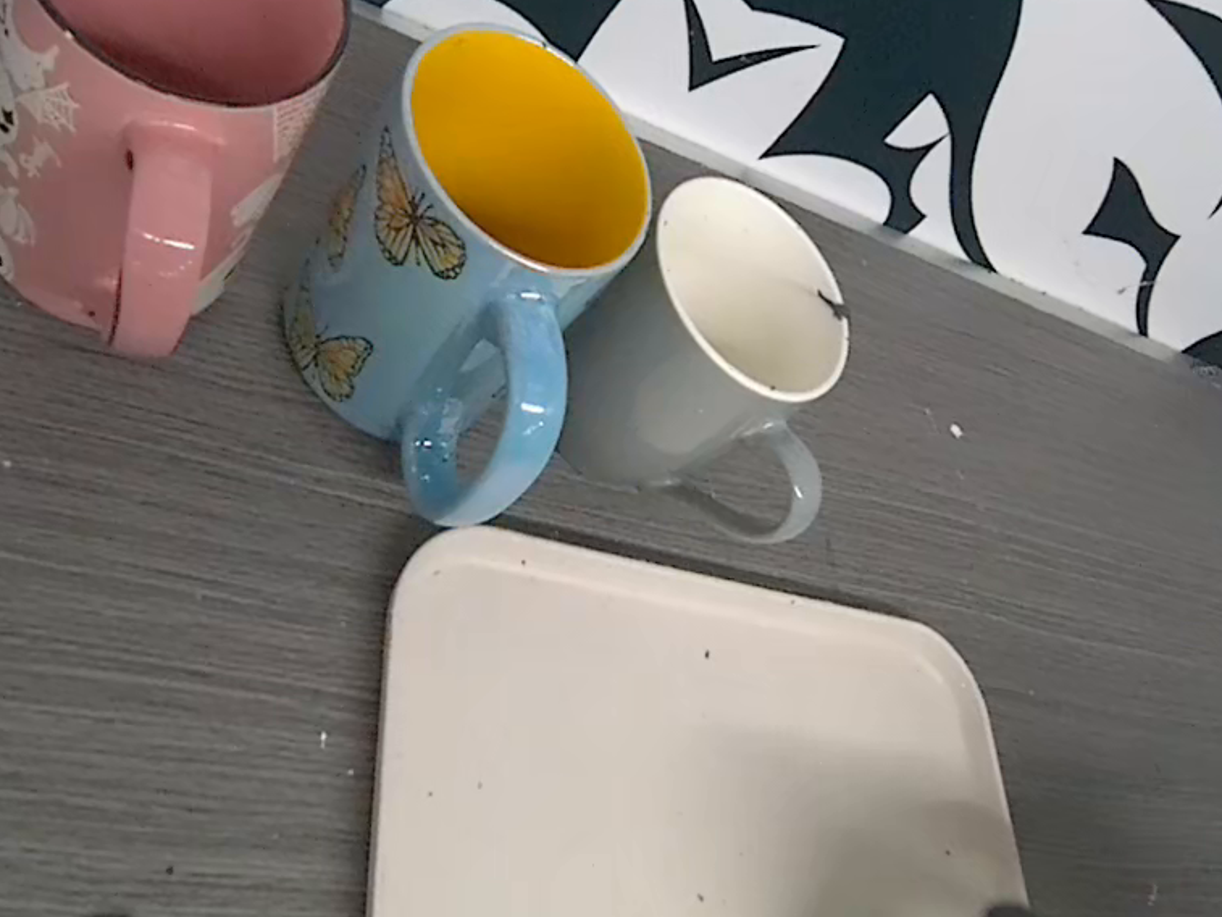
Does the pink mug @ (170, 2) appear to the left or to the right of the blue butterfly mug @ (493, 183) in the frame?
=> left
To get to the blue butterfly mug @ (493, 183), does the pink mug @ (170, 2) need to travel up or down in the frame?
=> down
